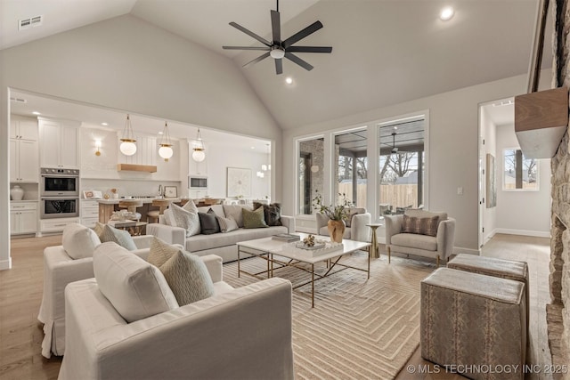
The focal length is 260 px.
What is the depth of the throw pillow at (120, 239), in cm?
210.9
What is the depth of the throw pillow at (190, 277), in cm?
127.5
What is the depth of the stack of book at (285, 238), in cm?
352.1
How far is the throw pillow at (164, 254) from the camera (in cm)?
143.6
